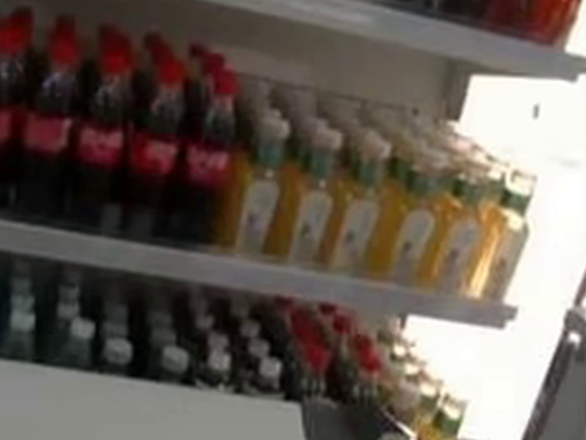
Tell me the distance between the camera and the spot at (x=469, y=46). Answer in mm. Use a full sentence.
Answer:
The z-distance from the camera to the spot at (x=469, y=46) is 1140 mm.
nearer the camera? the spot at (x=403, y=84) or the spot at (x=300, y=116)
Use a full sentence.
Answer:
The nearer to the camera, of the spot at (x=403, y=84) and the spot at (x=300, y=116), is the spot at (x=300, y=116).
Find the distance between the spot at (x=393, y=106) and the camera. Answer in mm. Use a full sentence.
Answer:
The range from the camera to the spot at (x=393, y=106) is 1522 mm.
